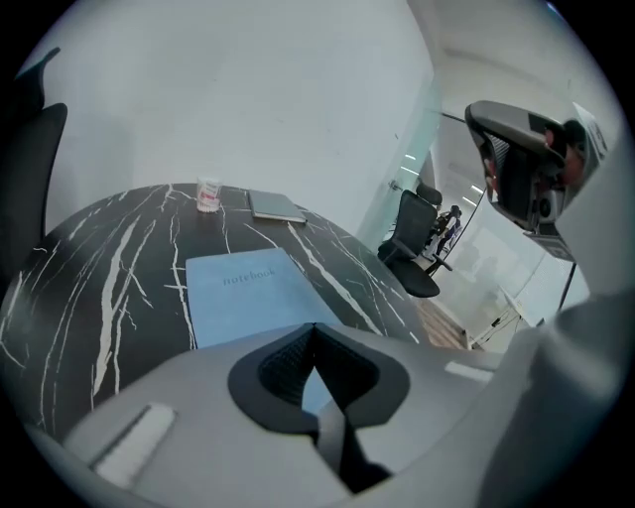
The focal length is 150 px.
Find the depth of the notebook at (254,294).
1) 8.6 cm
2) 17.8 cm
2
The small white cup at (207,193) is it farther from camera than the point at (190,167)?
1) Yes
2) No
2
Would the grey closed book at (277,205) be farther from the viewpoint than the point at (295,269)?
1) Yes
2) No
1
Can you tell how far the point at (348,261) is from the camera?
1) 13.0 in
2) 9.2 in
1
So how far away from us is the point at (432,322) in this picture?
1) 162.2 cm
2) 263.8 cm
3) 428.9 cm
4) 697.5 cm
1
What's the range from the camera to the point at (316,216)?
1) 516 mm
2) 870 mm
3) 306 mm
1
